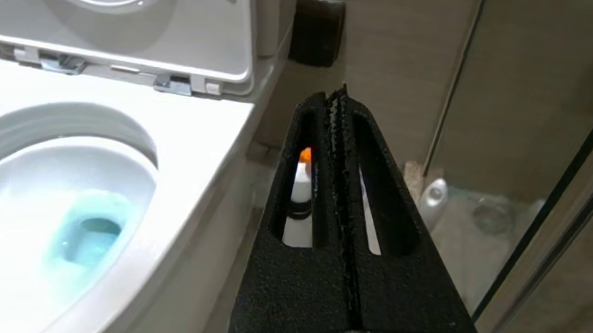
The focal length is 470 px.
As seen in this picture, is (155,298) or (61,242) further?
(61,242)

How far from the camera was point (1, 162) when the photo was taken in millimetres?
628

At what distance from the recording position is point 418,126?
0.988m

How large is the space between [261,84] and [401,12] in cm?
33.2

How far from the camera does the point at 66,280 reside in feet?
2.109

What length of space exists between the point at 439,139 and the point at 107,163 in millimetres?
634

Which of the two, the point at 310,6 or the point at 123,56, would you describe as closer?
the point at 123,56

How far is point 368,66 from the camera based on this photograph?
91.4 centimetres

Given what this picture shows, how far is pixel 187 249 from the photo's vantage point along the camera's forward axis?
1.806ft

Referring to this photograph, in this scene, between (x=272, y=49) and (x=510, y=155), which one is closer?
(x=272, y=49)

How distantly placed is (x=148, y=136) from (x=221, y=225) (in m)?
0.210

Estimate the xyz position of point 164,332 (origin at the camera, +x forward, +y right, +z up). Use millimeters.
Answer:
(617, -170, -213)

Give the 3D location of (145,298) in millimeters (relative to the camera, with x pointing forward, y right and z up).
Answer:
(460, -146, -127)

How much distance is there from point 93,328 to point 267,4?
42.0 centimetres

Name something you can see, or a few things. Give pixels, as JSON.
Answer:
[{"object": "cleaner", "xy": [297, 201]}]

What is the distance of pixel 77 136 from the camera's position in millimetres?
659

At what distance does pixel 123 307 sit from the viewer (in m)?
0.438

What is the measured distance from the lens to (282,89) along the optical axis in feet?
3.291
